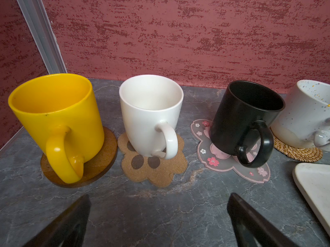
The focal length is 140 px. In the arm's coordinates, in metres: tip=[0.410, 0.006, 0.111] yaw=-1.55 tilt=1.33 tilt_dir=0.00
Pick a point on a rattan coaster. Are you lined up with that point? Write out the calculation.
Rattan coaster: at (296, 151)
Where the gripper would land if it went straight down: (150, 241)
Offset right in the image ≈ 0.274 m
Offset up in the image ≈ 0.124 m
Image right, in the arm's axes = (cos(yaw), sin(yaw)) = (cos(-1.55), sin(-1.55)) = (0.021, -1.000)
Image up, in the arm's axes = (-sin(yaw), cos(yaw)) = (1.000, 0.021)
Move = offset right · image right + offset up · image up = 0.274 · (0.021, -1.000) + 0.124 · (1.000, 0.021) = (0.130, -0.271) m
Goal = tip + move = (0.410, 0.006) + (0.130, -0.271) = (0.540, -0.265) m
Length of the move = √(0.130² + (-0.271)²) = 0.301 m
Lined up (within 0.02 m)? 0.301 ≥ 0.02, so no
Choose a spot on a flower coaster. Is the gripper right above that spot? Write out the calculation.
Flower coaster: at (219, 162)
Where the gripper would land if it went straight down: (150, 241)
Offset right in the image ≈ 0.113 m
Offset up in the image ≈ 0.099 m
Image right, in the arm's axes = (cos(yaw), sin(yaw)) = (cos(-1.55), sin(-1.55)) = (0.021, -1.000)
Image up, in the arm's axes = (-sin(yaw), cos(yaw)) = (1.000, 0.021)
Move = offset right · image right + offset up · image up = 0.113 · (0.021, -1.000) + 0.099 · (1.000, 0.021) = (0.101, -0.111) m
Goal = tip + move = (0.410, 0.006) + (0.101, -0.111) = (0.511, -0.105) m
Length of the move = √(0.101² + (-0.111)²) = 0.150 m
Lined up (within 0.02 m)? 0.150 ≥ 0.02, so no
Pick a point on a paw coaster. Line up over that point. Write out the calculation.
Paw coaster: at (155, 171)
Where the gripper would land if it went straight down: (150, 241)
Offset right in the image ≈ 0.005 m
Offset up in the image ≈ 0.079 m
Image right, in the arm's axes = (cos(yaw), sin(yaw)) = (cos(-1.55), sin(-1.55)) = (0.021, -1.000)
Image up, in the arm's axes = (-sin(yaw), cos(yaw)) = (1.000, 0.021)
Move = offset right · image right + offset up · image up = 0.005 · (0.021, -1.000) + 0.079 · (1.000, 0.021) = (0.079, -0.003) m
Goal = tip + move = (0.410, 0.006) + (0.079, -0.003) = (0.489, 0.003) m
Length of the move = √(0.079² + (-0.003)²) = 0.079 m
Lined up before moving (within 0.02 m)? 0.079 ≥ 0.02, so no
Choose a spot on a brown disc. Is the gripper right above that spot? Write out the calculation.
Brown disc: at (99, 162)
Where the gripper would land if it went straight down: (150, 241)
Offset right in the image ≈ -0.080 m
Offset up in the image ≈ 0.086 m
Image right, in the arm's axes = (cos(yaw), sin(yaw)) = (cos(-1.55), sin(-1.55)) = (0.021, -1.000)
Image up, in the arm's axes = (-sin(yaw), cos(yaw)) = (1.000, 0.021)
Move = offset right · image right + offset up · image up = -0.080 · (0.021, -1.000) + 0.086 · (1.000, 0.021) = (0.084, 0.082) m
Goal = tip + move = (0.410, 0.006) + (0.084, 0.082) = (0.494, 0.088) m
Length of the move = √(0.084² + 0.082²) = 0.117 m
Lined up (within 0.02 m)? 0.117 ≥ 0.02, so no
